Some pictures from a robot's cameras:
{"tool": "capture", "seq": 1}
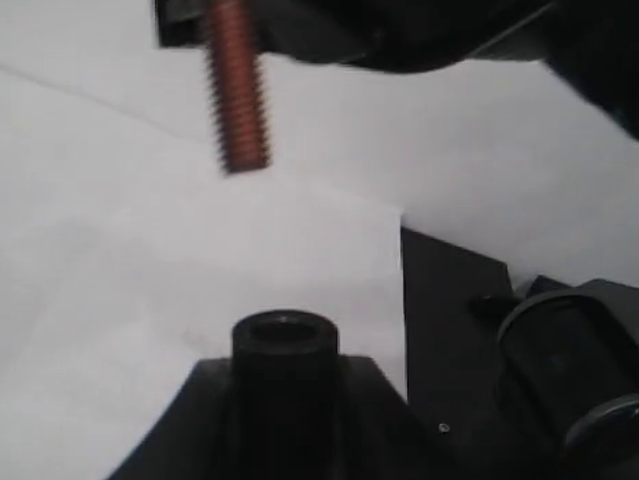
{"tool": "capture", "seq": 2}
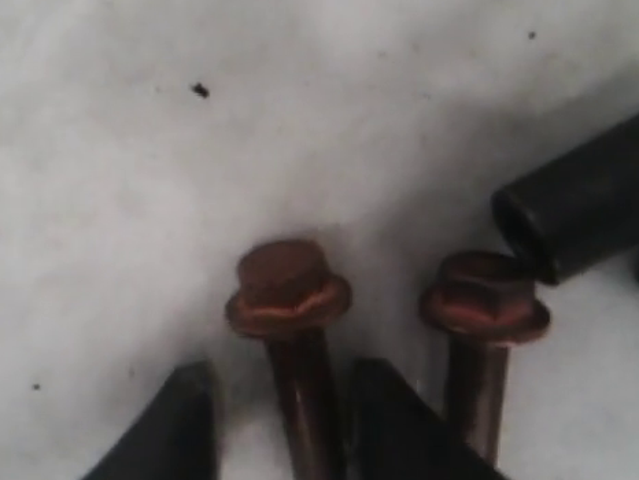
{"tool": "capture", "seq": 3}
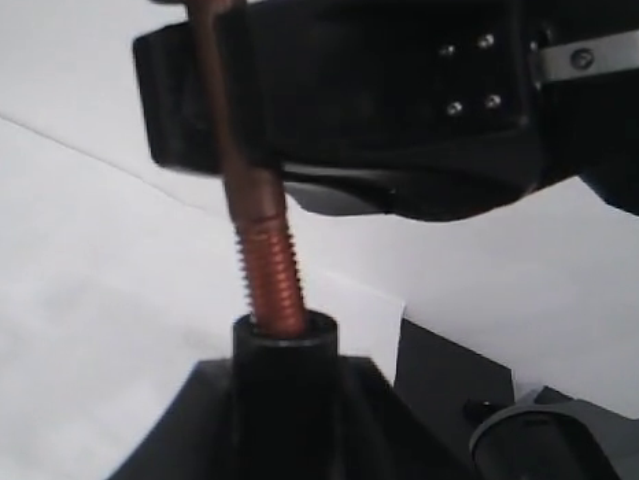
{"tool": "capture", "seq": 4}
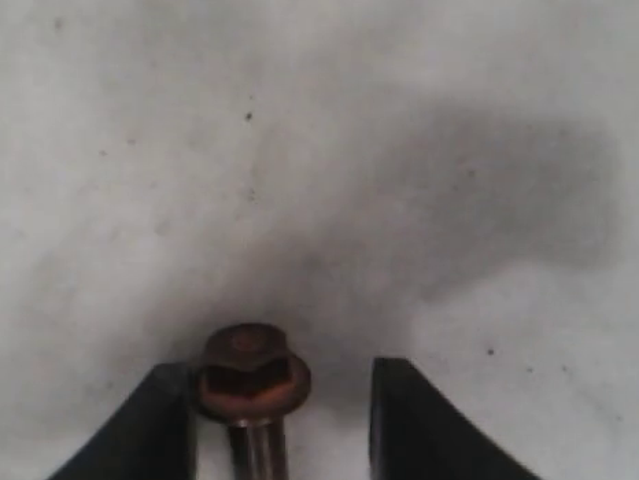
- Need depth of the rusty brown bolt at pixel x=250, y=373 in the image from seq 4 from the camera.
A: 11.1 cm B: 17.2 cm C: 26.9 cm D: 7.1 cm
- A
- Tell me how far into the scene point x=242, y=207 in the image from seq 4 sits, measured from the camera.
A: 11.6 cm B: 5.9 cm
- A
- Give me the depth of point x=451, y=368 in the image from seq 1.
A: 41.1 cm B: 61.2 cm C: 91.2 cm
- B
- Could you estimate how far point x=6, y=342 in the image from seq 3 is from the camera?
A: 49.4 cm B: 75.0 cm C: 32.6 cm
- A
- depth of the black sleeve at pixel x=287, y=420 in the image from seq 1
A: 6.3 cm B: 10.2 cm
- B
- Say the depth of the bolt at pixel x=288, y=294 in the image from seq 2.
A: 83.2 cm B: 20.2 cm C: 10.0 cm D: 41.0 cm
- C
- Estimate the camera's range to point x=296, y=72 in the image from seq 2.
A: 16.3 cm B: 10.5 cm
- B
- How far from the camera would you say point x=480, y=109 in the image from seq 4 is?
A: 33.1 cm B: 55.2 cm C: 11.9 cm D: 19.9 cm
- C
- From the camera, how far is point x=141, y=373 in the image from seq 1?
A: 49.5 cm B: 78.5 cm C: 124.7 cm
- A
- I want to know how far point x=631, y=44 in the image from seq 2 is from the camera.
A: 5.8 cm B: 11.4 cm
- B
